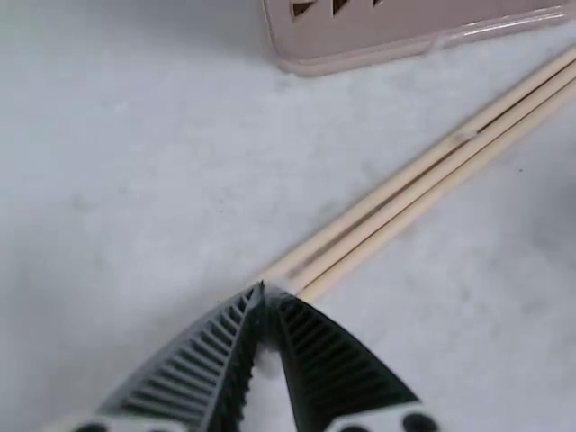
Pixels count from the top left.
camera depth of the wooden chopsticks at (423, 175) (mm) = 152
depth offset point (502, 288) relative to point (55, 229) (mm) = -27
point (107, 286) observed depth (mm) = 153
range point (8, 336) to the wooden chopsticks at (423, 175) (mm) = 166
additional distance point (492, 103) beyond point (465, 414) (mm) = 36
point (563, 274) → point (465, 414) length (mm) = 57
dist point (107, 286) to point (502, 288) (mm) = 140
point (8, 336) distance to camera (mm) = 151
